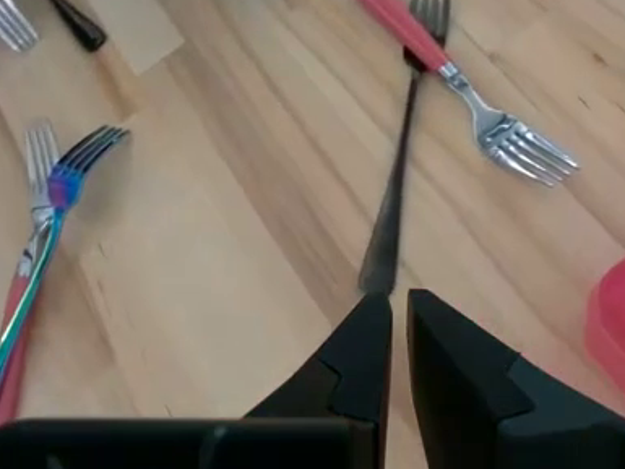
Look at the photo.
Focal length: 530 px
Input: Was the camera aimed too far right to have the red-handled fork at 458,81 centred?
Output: no
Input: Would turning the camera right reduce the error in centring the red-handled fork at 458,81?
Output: yes
